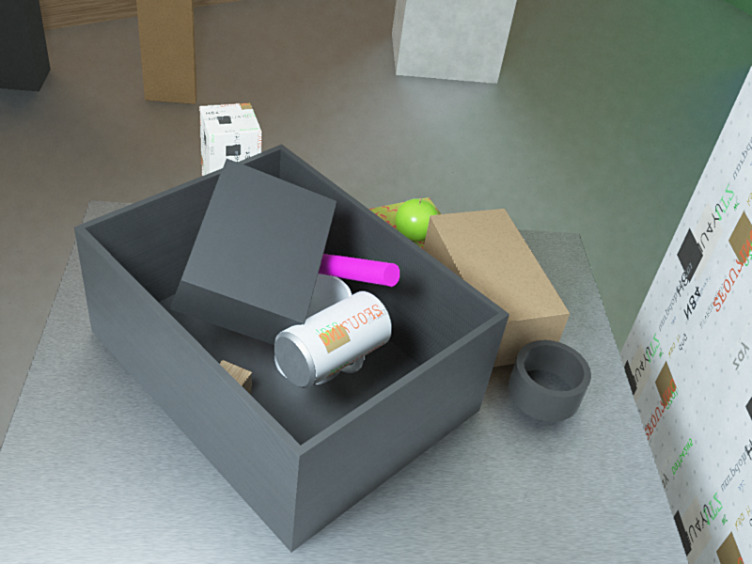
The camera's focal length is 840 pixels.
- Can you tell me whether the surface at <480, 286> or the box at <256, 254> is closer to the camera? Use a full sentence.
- Measured from the camera, the closer of the surface at <480, 286> and the box at <256, 254> is the box at <256, 254>.
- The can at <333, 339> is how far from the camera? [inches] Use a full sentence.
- Seen from the camera, the can at <333, 339> lies at a depth of 34.6 inches.
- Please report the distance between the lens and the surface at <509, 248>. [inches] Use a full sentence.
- The surface at <509, 248> sits 44.9 inches from the camera.
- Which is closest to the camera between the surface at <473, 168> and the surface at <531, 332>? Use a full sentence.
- Between the surface at <473, 168> and the surface at <531, 332>, the one that comes first in depth is the surface at <531, 332>.
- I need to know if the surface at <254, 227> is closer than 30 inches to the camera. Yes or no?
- no
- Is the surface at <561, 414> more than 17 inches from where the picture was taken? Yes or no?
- yes
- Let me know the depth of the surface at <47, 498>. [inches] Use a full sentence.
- Seen from the camera, the surface at <47, 498> lies at a depth of 34.8 inches.
